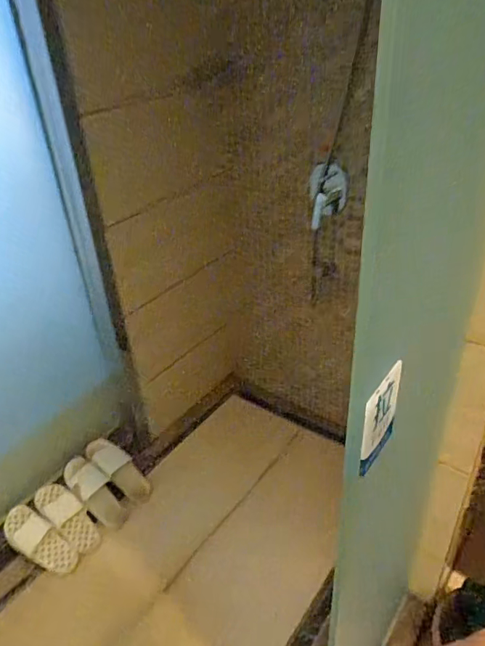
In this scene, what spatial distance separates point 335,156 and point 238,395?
2.953 ft

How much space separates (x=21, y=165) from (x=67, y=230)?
0.883ft

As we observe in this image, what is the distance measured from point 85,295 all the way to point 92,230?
27.0 cm

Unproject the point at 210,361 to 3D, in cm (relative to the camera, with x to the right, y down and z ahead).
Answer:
(-11.0, 13.5, 172.8)

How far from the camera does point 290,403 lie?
6.070 ft

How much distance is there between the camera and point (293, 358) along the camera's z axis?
5.698 feet

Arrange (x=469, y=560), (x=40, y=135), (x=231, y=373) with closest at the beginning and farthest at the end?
1. (x=469, y=560)
2. (x=40, y=135)
3. (x=231, y=373)

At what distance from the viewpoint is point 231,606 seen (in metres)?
1.43

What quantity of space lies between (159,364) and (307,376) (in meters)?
0.53

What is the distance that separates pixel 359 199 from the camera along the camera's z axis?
1.32 meters

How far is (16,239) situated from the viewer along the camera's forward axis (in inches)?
60.98

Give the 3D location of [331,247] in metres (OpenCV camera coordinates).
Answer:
(0.270, -0.231, 1.505)

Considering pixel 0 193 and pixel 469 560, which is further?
pixel 0 193

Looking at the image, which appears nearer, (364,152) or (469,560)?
(469,560)

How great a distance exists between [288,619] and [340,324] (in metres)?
0.90

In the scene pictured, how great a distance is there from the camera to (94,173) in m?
1.28

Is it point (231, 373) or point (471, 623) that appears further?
point (231, 373)

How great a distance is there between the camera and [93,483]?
1553mm

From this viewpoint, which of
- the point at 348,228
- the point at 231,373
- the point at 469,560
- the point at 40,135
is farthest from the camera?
the point at 231,373

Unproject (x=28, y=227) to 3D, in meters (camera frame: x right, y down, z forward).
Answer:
(-0.659, -0.294, 1.527)

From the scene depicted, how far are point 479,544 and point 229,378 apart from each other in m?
0.94

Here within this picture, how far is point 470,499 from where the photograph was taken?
1.05 metres

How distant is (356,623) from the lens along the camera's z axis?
1.26 metres
